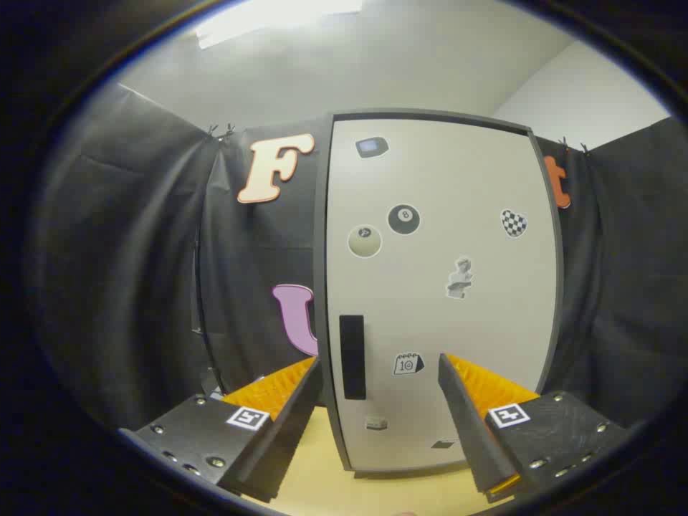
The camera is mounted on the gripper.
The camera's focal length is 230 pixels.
Please tell me the depth of the point at [284, 123] as seen from the camera.
1. 0.409 m 2. 0.206 m 3. 0.814 m
3
What's the depth to the point at [306, 118]?
1. 1.461 m 2. 0.805 m
2
I'd like the distance from the camera to the point at [202, 279].
1. 1.561 m 2. 0.388 m 3. 0.779 m 4. 0.194 m
3
Given 1 m, is the point at [276, 203] nearer the camera than that?
1. No 2. Yes
2
How far does the camera sit from the point at [280, 251]?
1. 0.247 m 2. 0.761 m 3. 0.434 m
2
Depth of the point at [256, 173] from the viewer?
1. 1.615 m 2. 0.799 m
2
